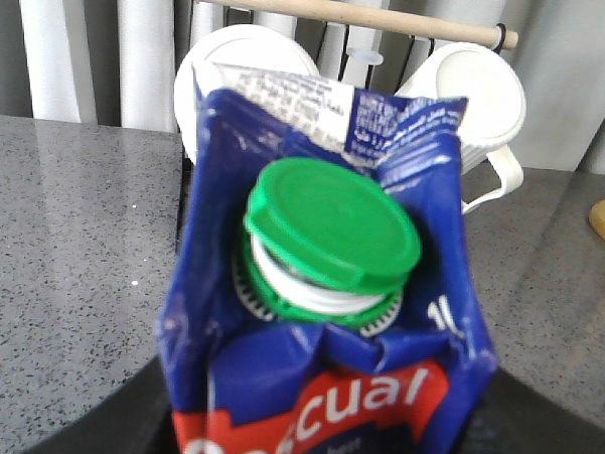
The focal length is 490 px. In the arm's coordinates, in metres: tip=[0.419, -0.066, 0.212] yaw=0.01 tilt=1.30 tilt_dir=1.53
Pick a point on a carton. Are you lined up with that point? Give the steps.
Carton: at (322, 332)
Where the gripper would land, going straight down: (320, 362)
Offset right in the picture ≈ -0.008 m
Offset up in the picture ≈ -0.027 m (measured parallel to the ground, though from here the point appears above the landing spot)
Picture right, in the arm's axes = (cos(yaw), sin(yaw)) = (cos(0.01), sin(0.01)) = (1.000, 0.010)
Picture up, in the arm's axes = (-sin(yaw), cos(yaw)) = (-0.010, 1.000)
Move = offset right × picture right + offset up × picture up = -0.008 × (1.000, 0.010) + (-0.027) × (-0.010, 1.000) = (-0.008, -0.027) m
Goal = tip + move = (0.419, -0.066) + (-0.008, -0.027) = (0.411, -0.093) m
Distance to move = √((-0.008)² + (-0.027)²) = 0.028 m
Lined up (within 0.02 m)? 0.028 ≥ 0.02, so no
